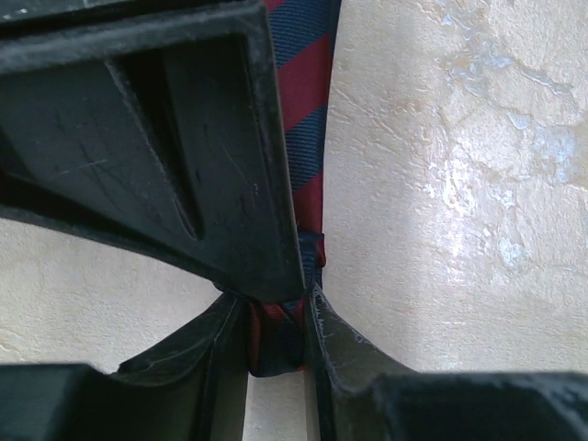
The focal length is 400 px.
Of the surface at 249,324 and the surface at 476,25, the one in front from the camera's view is the surface at 249,324.
The surface at 484,116 and the surface at 476,25 sit about 3.9 cm from each other.
Looking through the camera, the surface at 182,265 is about 10.2 cm away.
